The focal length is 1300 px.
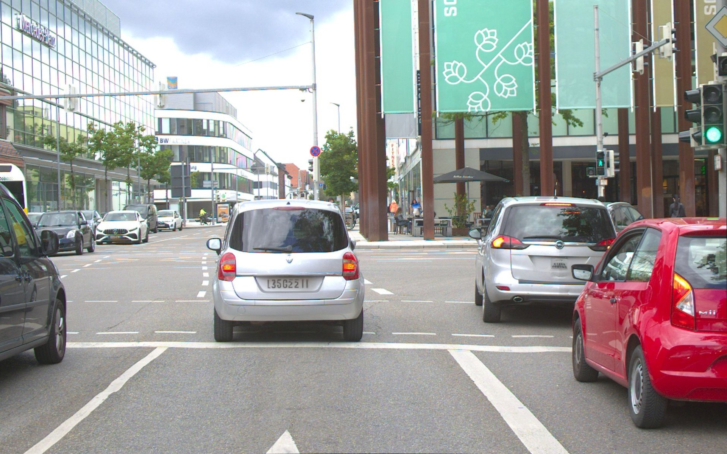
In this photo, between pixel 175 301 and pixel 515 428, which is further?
pixel 175 301

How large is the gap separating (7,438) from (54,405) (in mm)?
1659

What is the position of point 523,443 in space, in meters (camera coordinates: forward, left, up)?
(8.42, -1.05, -1.42)

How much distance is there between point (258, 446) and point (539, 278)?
853cm

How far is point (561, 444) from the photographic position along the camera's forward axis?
8.47 metres

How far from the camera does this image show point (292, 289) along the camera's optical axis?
13.5m

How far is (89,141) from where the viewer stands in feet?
258

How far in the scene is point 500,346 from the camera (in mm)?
14573

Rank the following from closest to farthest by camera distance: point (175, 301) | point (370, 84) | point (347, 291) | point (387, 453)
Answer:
point (387, 453)
point (347, 291)
point (175, 301)
point (370, 84)

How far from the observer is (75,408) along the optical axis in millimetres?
9647

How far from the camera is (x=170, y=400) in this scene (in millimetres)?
10343

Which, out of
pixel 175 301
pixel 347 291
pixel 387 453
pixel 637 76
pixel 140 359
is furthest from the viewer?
pixel 637 76

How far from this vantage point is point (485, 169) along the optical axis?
64.5 metres

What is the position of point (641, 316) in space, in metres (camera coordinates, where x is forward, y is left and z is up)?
(9.23, -2.00, -0.66)

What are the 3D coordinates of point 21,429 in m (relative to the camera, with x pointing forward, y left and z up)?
(8.68, 2.28, -1.37)

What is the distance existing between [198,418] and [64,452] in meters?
1.60

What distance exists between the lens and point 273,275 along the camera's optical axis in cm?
1349

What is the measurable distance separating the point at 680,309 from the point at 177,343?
7013mm

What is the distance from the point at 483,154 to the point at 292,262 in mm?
51664

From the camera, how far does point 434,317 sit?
58.5ft

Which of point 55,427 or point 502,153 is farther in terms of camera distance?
point 502,153

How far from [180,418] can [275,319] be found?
4.09 metres

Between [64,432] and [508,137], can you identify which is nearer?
[64,432]
